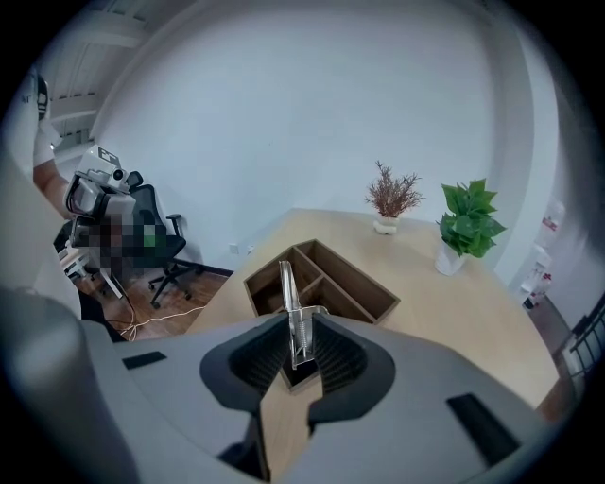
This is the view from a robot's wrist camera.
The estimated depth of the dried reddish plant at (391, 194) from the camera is 48.9 centimetres.
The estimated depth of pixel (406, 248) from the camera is 47.2 centimetres.
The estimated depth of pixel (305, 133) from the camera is 66.7 centimetres.
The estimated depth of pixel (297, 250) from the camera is 25.8 centimetres.
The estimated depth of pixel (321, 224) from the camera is 66.6 centimetres.
